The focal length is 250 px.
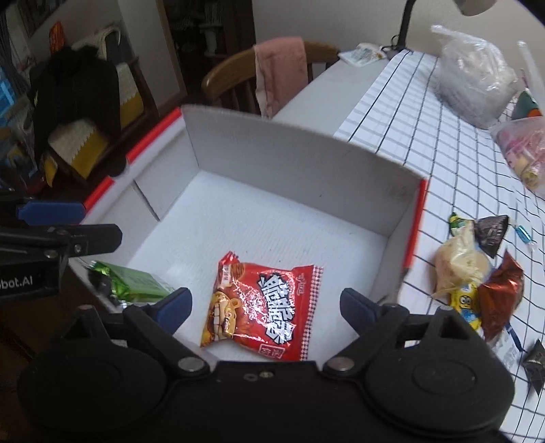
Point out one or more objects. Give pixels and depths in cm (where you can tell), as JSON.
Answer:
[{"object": "checked tablecloth", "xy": [442, 143], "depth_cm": 36.8}, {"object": "green foil packet", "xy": [133, 283]}, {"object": "red snack packet", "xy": [262, 306], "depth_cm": 22.1}]

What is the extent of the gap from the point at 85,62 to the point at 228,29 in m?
1.634

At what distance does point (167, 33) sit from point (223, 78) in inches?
61.22

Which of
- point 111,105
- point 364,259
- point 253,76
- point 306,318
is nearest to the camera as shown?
point 306,318

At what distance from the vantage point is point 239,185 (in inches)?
13.13

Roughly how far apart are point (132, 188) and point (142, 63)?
176.5cm

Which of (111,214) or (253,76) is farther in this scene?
(253,76)

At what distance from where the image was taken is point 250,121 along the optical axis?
0.799ft

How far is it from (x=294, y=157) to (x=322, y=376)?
0.233 metres

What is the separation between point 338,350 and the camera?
0.727 ft

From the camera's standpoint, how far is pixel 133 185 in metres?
0.248

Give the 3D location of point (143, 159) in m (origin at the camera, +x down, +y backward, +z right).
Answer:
(-0.079, -0.244, -0.135)

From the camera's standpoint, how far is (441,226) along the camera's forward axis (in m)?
0.284

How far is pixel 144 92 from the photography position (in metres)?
1.431

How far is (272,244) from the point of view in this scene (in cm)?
28.7

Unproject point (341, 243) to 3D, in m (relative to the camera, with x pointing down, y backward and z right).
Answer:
(0.013, -0.281, 0.083)

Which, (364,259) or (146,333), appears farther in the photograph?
(364,259)

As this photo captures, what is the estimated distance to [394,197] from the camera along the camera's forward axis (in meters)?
0.225
